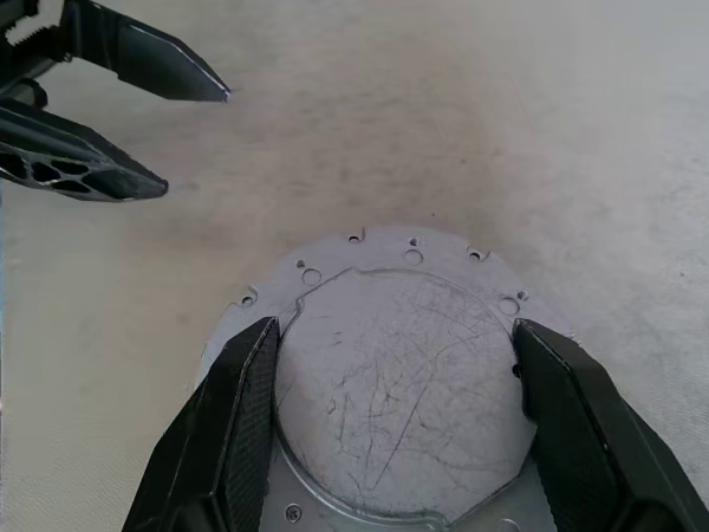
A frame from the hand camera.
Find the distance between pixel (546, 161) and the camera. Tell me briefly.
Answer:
Pixel (546, 161) is at a depth of 0.202 m.
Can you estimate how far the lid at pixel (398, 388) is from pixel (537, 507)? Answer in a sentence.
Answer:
The estimated distance from the lid at pixel (398, 388) to pixel (537, 507) is 0.033 m.
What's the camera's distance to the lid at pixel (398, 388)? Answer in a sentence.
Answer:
The range from the camera to the lid at pixel (398, 388) is 0.095 m.
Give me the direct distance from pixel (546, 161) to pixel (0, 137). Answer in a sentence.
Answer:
The vector from pixel (546, 161) to pixel (0, 137) has a length of 0.199 m.
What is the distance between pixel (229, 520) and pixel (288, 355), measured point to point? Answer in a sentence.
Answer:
The vector from pixel (229, 520) to pixel (288, 355) has a length of 0.039 m.
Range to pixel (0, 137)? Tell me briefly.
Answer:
The range from the camera to pixel (0, 137) is 0.134 m.
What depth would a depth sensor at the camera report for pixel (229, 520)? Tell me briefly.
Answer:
Measured from the camera, pixel (229, 520) is 0.066 m away.
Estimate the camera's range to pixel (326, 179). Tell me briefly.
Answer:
The depth at pixel (326, 179) is 0.208 m.
